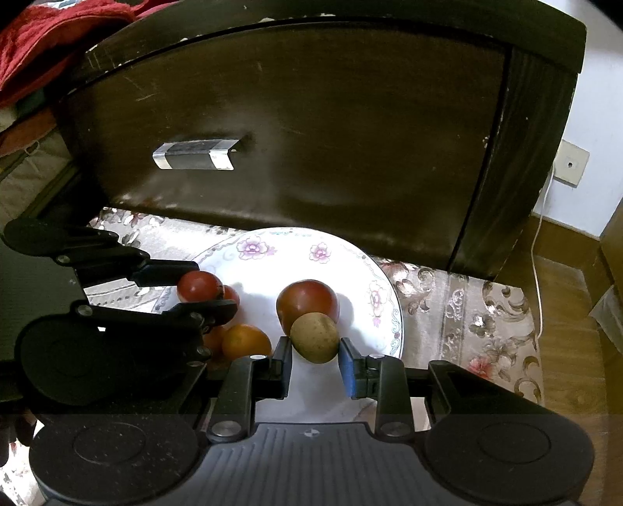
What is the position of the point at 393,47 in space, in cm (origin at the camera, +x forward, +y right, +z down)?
(11.8, 4.4, -12.6)

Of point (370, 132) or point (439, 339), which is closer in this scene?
point (370, 132)

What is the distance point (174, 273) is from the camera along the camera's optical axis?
0.177m

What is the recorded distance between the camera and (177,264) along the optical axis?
0.587 ft

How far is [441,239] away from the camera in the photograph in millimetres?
212

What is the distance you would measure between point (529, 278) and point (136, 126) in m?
0.773

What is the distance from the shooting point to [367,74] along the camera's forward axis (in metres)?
0.137

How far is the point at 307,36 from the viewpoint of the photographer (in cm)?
12.7

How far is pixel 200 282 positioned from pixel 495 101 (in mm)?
213

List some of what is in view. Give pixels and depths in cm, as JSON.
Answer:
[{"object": "dark wooden cabinet", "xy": [311, 129], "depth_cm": 17.9}, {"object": "glassy handle", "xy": [194, 154], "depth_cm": 20.4}, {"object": "small tan round fruit", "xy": [314, 336], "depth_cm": 13.4}, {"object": "larger red tomato", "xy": [307, 297], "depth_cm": 17.8}, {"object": "white floral plate", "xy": [350, 265], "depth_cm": 21.2}]

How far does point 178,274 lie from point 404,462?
17.7cm

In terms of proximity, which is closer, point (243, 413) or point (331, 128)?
point (243, 413)

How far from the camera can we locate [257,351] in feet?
0.561

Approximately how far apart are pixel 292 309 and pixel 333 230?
0.096 meters

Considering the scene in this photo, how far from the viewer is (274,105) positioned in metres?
0.172

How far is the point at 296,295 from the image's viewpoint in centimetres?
18.0

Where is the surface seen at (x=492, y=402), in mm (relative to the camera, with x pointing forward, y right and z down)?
(60, 47, 34)

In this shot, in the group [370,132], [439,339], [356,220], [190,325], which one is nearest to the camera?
[190,325]
